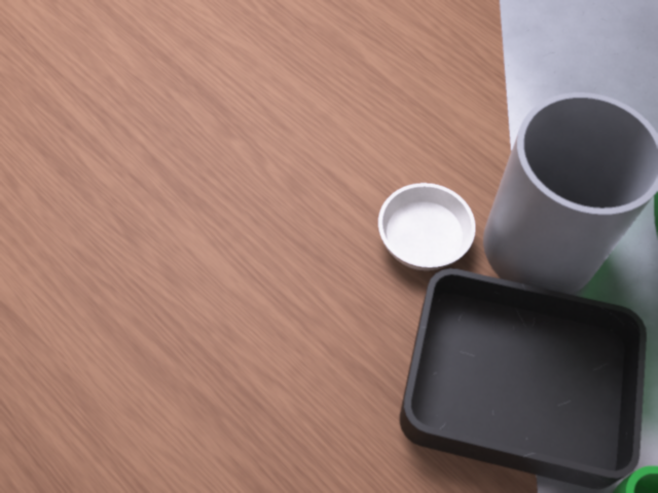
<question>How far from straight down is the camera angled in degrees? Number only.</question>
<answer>28</answer>
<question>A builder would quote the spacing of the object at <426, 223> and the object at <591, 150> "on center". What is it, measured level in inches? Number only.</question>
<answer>2.8</answer>
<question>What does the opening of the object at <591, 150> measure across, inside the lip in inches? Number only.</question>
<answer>2.6</answer>
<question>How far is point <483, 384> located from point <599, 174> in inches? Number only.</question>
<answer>5.4</answer>
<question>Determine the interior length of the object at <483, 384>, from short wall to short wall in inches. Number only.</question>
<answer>4.4</answer>
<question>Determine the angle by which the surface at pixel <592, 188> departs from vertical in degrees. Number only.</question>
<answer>1</answer>
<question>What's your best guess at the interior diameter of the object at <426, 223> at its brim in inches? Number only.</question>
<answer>2.1</answer>
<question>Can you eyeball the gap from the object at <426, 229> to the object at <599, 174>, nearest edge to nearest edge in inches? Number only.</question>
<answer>0.3</answer>
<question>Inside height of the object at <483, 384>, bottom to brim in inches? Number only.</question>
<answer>1.0</answer>
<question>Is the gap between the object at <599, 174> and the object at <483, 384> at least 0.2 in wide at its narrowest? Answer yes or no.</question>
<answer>Yes</answer>
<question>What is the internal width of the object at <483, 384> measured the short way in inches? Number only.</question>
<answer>3.5</answer>
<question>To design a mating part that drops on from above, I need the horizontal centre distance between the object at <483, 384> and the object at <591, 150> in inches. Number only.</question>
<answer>3.6</answer>
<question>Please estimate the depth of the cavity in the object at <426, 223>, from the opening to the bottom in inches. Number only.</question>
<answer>0.5</answer>
